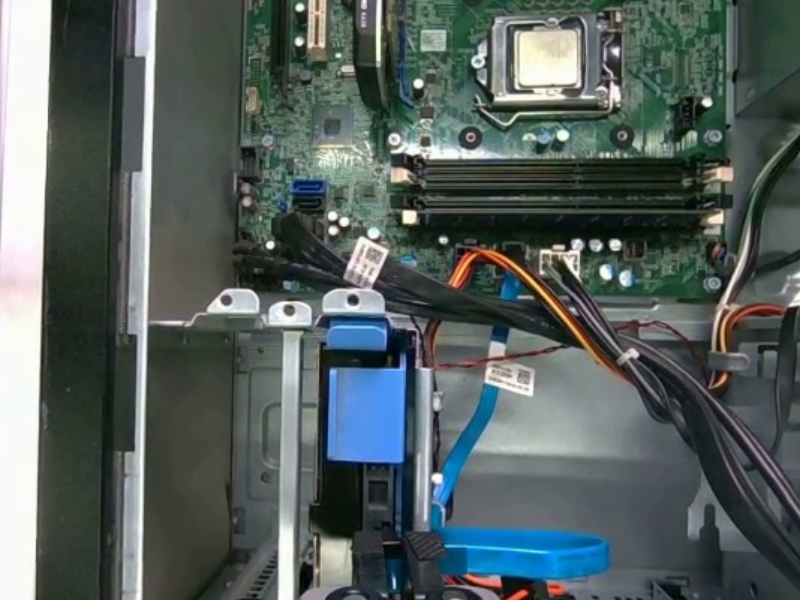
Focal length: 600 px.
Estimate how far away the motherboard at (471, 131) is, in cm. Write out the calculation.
Physical size ≈ 24.7 cm
Edges: (243, 131), (725, 131)
Apparent size = 725 - 243 = 482 px
Distance from the camera = focal length × physical size / apparent size = 600 × 24.7 / 482 = 30.7 cm
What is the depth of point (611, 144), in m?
0.30
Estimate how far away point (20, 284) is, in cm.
35.2
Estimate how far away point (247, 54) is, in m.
0.32
